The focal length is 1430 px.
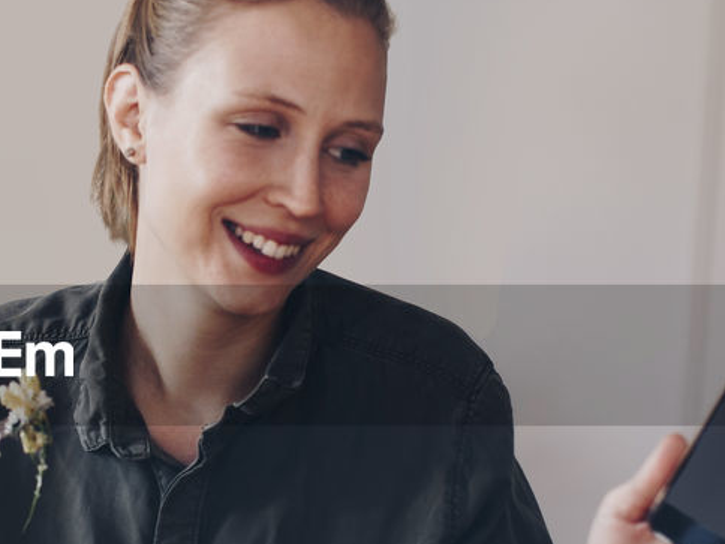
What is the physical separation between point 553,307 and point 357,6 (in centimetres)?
136

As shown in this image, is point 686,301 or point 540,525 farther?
point 686,301

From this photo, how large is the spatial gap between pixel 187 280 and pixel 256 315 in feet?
0.23

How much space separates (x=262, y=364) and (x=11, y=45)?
151cm

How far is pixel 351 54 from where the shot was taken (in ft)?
3.92

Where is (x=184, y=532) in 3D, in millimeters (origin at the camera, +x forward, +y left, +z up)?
(1184, 147, -218)

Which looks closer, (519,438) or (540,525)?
(540,525)

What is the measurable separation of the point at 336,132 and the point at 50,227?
4.96ft

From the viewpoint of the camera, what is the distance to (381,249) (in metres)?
2.51

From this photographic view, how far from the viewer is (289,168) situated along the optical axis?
1162 millimetres

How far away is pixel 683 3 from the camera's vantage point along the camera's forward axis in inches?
98.2

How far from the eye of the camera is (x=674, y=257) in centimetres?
250

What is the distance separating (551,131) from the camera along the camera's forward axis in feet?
8.21

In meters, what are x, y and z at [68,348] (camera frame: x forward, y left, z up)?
(1.26, 0.26, -0.07)

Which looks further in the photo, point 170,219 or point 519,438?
point 519,438

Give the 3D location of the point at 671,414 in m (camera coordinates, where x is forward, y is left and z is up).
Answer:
(2.51, -0.51, -0.24)

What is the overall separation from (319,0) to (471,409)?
1.19 feet

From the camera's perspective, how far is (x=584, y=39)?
250 cm

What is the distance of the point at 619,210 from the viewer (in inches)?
98.7

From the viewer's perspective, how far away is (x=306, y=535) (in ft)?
3.94

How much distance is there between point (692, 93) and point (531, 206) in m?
0.31
